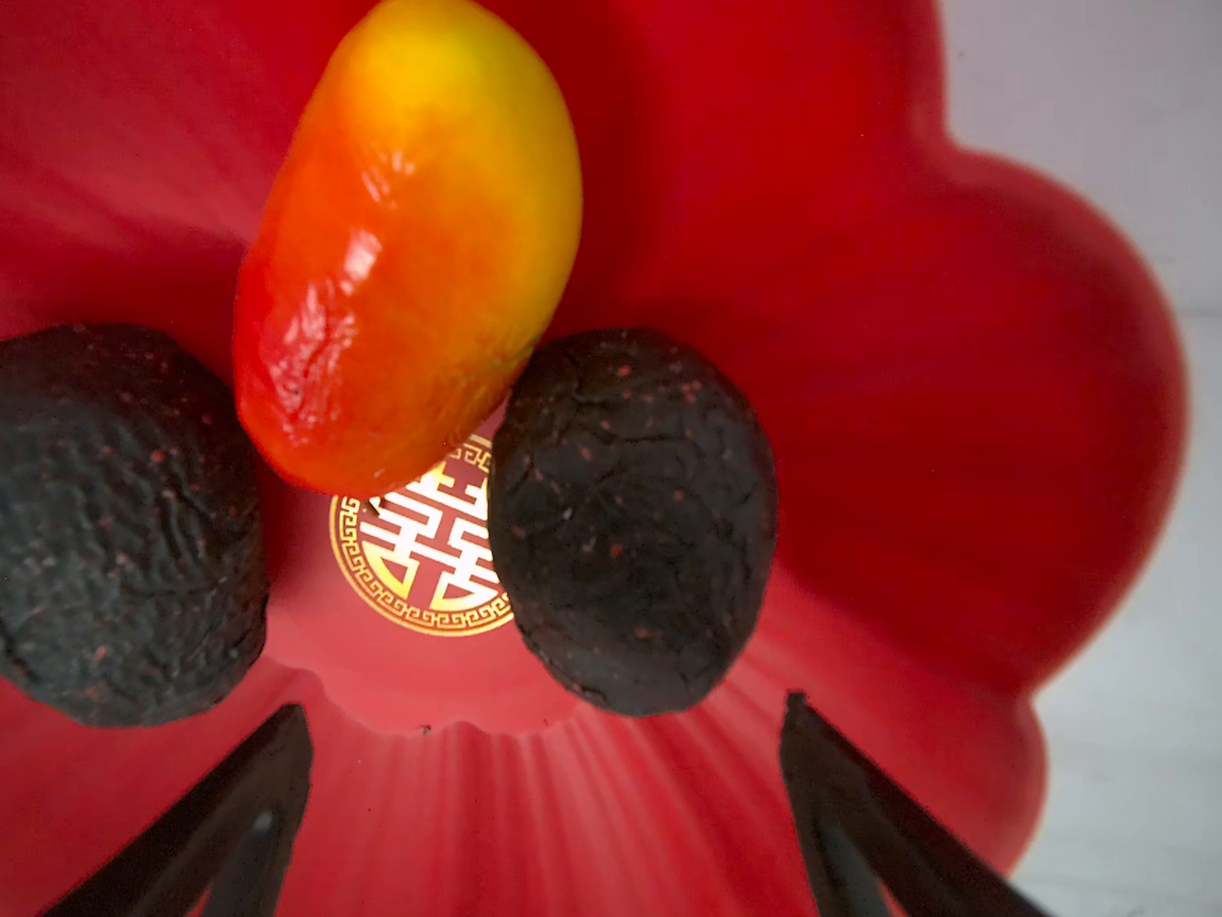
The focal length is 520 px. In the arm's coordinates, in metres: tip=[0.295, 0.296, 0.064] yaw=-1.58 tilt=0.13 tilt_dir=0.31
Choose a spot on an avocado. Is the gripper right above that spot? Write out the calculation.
Avocado: pixel (84, 522)
Where the gripper would land: (542, 569)
Gap right in the picture ≈ -0.075 m
Gap up in the picture ≈ 0.038 m
Picture right, in the arm's axes = (cos(yaw), sin(yaw)) = (cos(-1.58), sin(-1.58)) = (-0.009, -1.000)
Picture up, in the arm's axes = (-sin(yaw), cos(yaw)) = (1.000, -0.009)
Move = gap right * picture right + gap up * picture up = -0.075 * (-0.009, -1.000) + 0.038 * (1.000, -0.009) = (0.039, 0.075) m
New position = tip + move = (0.295, 0.296) + (0.039, 0.075) = (0.334, 0.371) m
Distance to move = sqrt(0.039^2 + 0.075^2) = 0.085 m
Lined up (within 0.02 m)? 0.085 >= 0.02, so no
